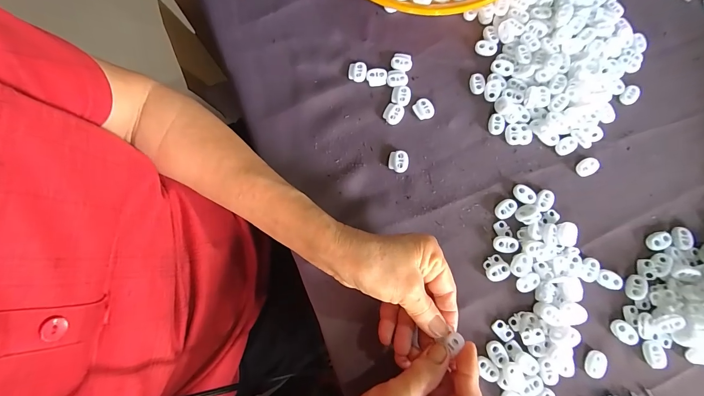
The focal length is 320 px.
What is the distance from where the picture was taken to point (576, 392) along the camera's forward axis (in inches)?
10.80

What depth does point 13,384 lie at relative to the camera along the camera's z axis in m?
0.164

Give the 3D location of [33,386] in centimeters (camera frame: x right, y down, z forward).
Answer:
(-17.1, 10.1, 17.2)

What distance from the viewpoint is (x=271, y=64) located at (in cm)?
34.8

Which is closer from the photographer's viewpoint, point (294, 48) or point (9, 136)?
point (9, 136)

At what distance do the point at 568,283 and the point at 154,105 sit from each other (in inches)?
15.20

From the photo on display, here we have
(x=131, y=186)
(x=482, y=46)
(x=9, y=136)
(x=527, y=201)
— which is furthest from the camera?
(x=482, y=46)

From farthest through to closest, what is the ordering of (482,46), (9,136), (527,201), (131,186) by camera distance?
(482,46) → (527,201) → (131,186) → (9,136)

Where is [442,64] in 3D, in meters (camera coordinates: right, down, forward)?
(0.097, -0.144, 0.343)

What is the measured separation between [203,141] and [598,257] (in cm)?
36.7

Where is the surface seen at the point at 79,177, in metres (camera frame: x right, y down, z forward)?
(-0.165, -0.012, 0.194)

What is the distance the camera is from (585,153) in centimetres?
32.0

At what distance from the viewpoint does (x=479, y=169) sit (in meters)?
0.320

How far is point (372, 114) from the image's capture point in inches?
13.10

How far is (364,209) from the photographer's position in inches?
12.21

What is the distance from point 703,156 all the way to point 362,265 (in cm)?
37.1

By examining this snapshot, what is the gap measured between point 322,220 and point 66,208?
153mm

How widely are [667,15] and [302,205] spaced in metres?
0.457

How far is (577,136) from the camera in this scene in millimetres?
320

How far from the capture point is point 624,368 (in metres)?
0.277

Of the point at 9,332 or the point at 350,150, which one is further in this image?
the point at 350,150

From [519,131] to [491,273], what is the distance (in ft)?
0.476

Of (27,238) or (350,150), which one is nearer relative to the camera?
(27,238)
